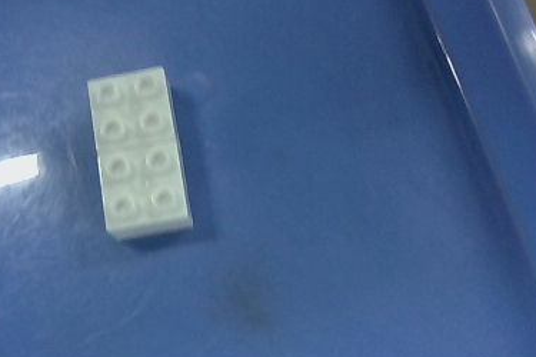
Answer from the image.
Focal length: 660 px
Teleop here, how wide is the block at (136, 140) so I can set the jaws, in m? The block at (136, 140): about 0.03 metres.
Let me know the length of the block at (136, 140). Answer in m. It's about 0.07 metres long.
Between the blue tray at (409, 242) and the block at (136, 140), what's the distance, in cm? They're about 11 centimetres apart.
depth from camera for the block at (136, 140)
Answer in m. Somewhere near 0.26 metres.
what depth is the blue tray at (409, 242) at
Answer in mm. 262 millimetres or so.
